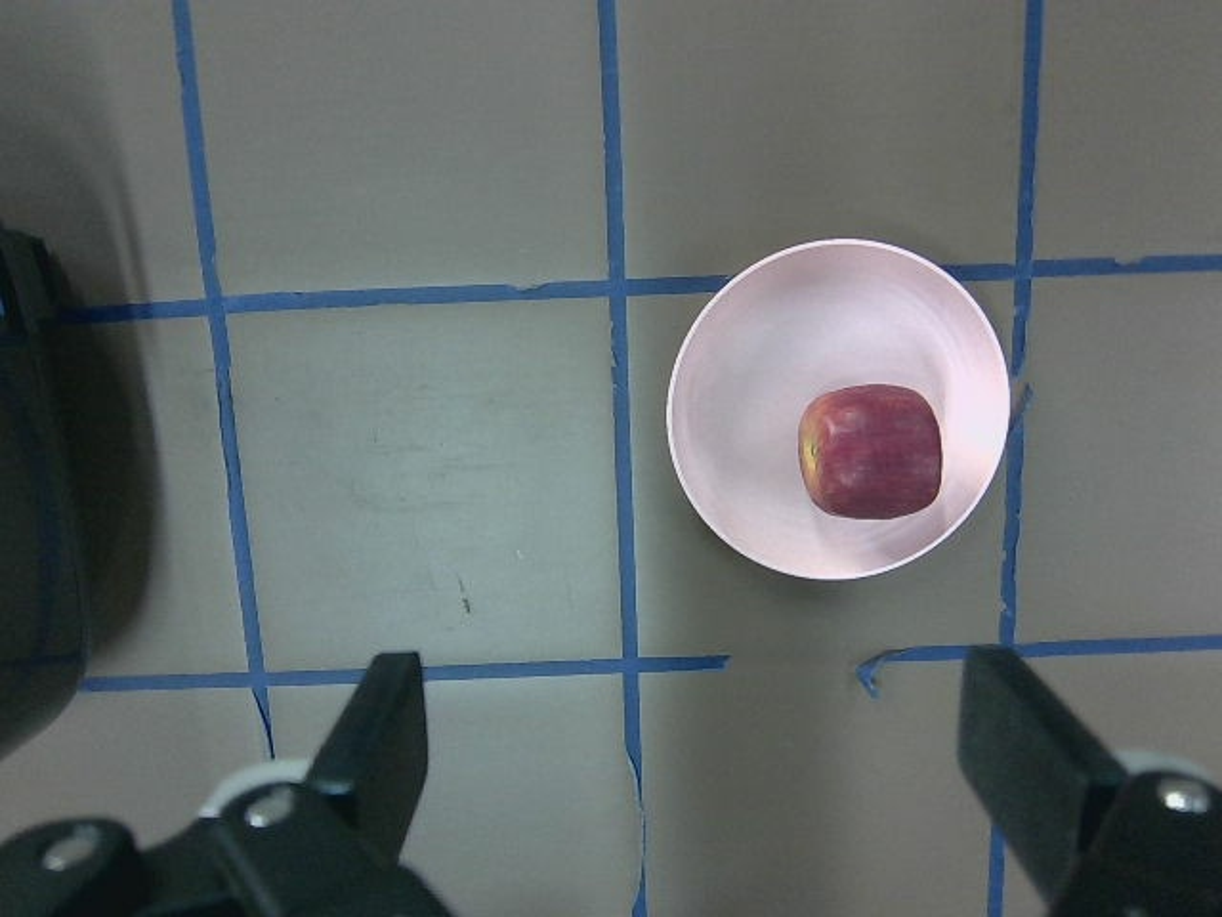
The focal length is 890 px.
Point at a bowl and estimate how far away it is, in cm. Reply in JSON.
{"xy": [825, 316], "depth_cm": 52.2}
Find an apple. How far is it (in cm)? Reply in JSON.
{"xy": [867, 438], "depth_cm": 46.3}
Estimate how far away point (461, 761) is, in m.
0.58
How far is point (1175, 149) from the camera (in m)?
0.51
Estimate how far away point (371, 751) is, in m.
0.12
